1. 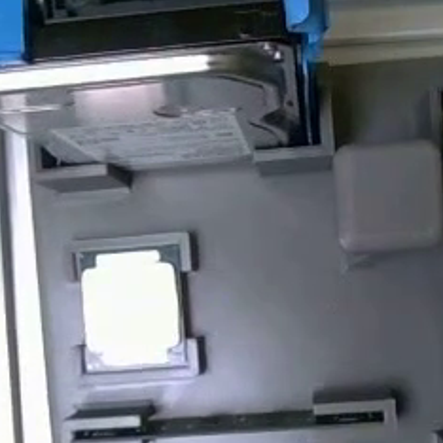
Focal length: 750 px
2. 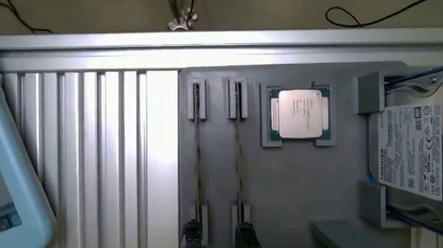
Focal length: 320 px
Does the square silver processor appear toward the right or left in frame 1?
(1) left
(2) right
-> (1) left
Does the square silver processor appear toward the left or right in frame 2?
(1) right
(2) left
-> (1) right
